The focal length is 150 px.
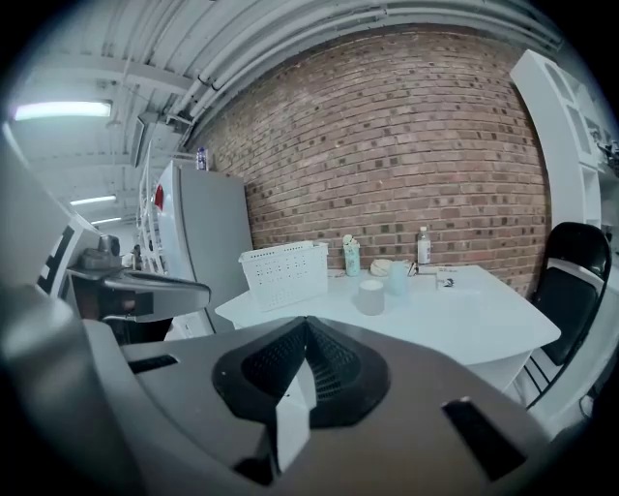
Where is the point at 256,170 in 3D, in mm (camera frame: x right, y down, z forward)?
(-423, -613, 1051)

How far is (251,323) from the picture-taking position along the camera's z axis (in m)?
0.46

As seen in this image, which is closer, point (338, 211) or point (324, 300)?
point (324, 300)

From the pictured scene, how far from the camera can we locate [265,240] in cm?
114.3

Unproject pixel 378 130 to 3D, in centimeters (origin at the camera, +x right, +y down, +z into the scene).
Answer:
(37.5, -63.7, 63.1)

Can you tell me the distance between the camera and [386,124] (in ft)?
1.98

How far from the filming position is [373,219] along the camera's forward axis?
29.73 inches

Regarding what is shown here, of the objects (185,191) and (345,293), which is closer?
(345,293)

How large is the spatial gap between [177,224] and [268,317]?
69.1 cm

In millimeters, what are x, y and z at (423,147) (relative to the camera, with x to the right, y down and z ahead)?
(581, -509, 553)

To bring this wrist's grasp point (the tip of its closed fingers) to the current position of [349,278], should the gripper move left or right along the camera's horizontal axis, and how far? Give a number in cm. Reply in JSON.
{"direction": "right", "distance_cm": 21.3}

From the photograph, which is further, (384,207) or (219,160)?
(219,160)

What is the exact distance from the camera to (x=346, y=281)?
70.4cm

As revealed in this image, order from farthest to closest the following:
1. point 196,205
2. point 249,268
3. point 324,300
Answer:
point 196,205
point 324,300
point 249,268

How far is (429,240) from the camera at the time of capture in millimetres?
605

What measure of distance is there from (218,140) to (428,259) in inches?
82.26

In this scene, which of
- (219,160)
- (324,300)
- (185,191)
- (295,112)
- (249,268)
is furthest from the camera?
(219,160)

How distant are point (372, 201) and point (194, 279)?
1094 millimetres

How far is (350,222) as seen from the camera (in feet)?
2.68

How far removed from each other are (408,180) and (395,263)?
458mm

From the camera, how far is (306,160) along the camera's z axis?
857 millimetres

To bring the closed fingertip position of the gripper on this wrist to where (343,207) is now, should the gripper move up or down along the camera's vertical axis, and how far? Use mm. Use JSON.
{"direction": "up", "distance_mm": 279}

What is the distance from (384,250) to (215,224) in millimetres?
1043

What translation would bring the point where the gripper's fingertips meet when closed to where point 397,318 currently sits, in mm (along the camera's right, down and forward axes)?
(269, 161, 270)

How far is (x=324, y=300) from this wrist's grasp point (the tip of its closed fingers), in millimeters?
483

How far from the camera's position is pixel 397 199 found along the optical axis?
676 mm

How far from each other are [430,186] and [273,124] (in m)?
1.13
